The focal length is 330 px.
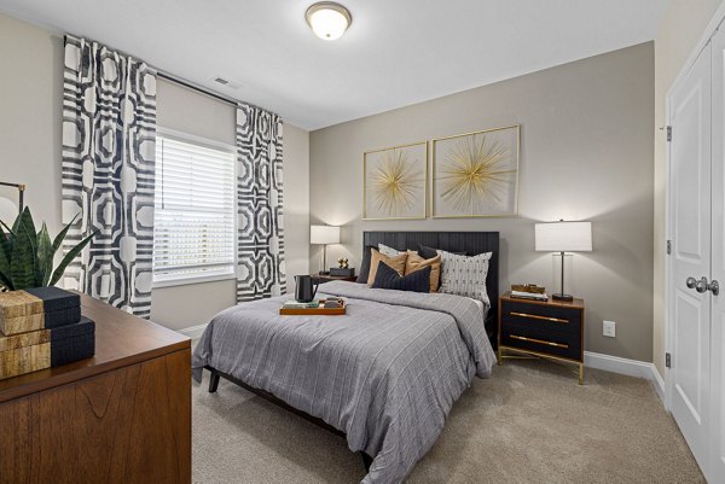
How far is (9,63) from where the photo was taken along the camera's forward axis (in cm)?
238

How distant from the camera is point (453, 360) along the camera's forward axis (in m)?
1.99

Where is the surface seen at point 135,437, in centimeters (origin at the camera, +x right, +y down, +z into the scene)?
(-59, 51, 85)

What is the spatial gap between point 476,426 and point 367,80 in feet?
10.3

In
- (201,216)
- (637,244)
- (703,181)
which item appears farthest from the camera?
(201,216)

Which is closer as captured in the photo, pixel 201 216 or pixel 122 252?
pixel 122 252

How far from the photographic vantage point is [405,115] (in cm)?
394

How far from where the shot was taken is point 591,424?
6.64ft

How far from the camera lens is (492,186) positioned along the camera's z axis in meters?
3.35

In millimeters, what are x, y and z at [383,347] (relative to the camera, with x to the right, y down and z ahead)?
(106, 528, 1641)

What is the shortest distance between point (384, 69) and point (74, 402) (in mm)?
3209

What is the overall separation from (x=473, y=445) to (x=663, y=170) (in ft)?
7.56

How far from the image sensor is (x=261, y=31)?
8.34 feet

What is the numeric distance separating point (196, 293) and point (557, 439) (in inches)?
134

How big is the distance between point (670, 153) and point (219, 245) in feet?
13.4

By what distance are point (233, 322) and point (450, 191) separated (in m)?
2.58

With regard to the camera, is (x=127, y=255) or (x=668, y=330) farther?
(x=127, y=255)

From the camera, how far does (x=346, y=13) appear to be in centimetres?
230

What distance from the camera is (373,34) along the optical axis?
2572 mm

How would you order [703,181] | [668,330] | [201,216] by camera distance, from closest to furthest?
[703,181] → [668,330] → [201,216]

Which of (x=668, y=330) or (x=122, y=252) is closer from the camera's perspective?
(x=668, y=330)

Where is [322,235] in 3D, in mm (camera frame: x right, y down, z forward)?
(-534, -80, 4309)

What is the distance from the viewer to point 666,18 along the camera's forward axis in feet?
7.55
